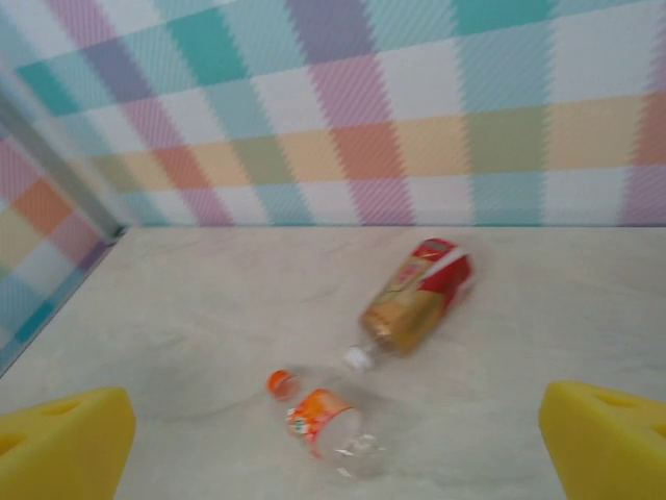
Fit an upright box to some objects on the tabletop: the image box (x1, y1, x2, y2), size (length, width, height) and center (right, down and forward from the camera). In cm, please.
clear plastic bottle: [266, 370, 385, 478]; [14.3, 5.9, 5.7]; [-1.5, 17.1, 42.2] cm
clear plastic bottle: [343, 239, 473, 372]; [18.1, 6.8, 6.7]; [8.7, 7.1, 47.1] cm

